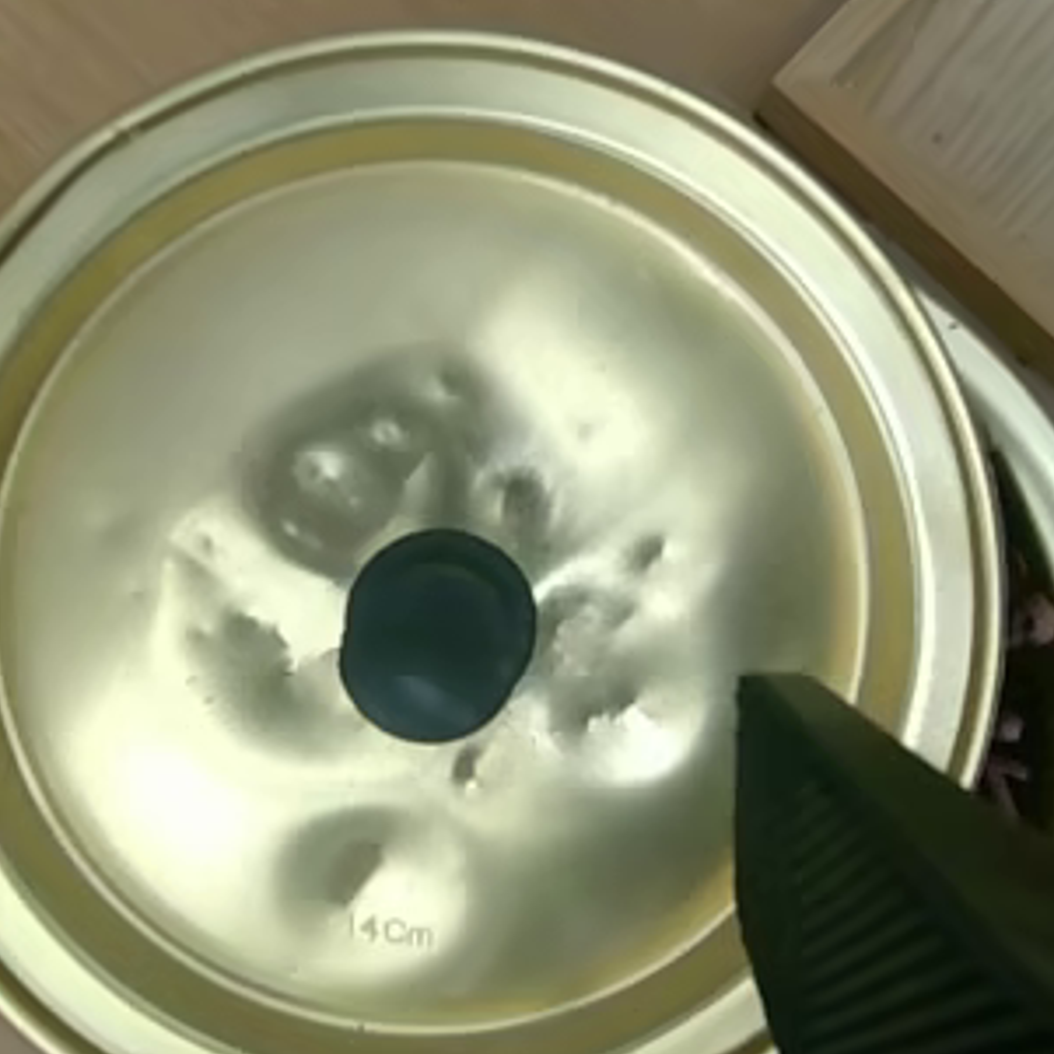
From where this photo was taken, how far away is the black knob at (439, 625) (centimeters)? roughly 18.5cm
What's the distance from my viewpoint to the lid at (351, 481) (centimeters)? roughly 20.5cm
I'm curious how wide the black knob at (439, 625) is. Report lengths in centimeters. roughly 2.6cm
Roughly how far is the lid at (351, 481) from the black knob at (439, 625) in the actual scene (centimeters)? roughly 3.0cm
